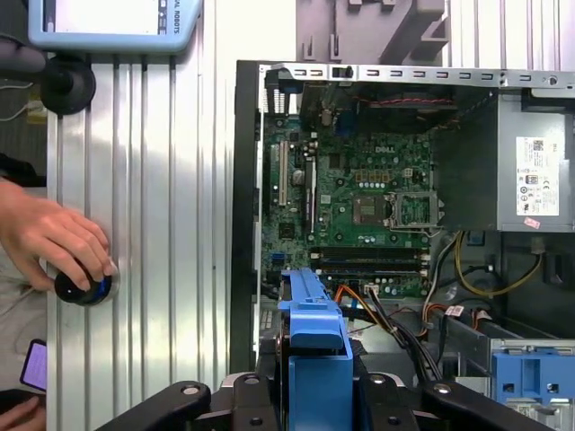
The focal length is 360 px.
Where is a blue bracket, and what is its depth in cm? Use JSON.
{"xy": [540, 374], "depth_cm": 33.1}
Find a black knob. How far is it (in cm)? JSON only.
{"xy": [68, 292], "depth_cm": 44.2}
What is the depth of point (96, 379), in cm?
49.4
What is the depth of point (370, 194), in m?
0.485
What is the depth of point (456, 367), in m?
0.407
